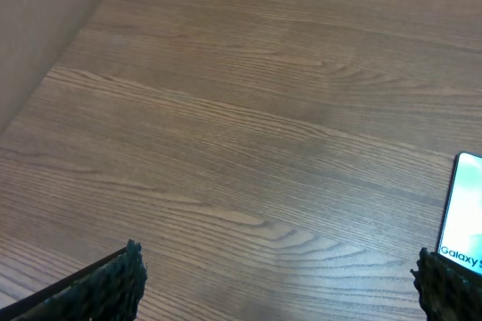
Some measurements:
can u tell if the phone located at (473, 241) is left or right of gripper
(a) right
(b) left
a
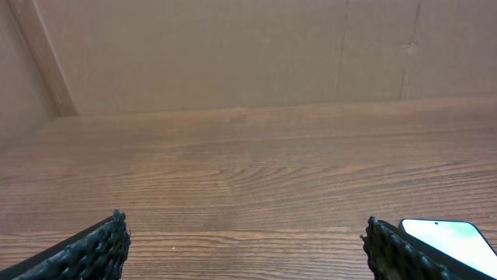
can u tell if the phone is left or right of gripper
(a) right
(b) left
a
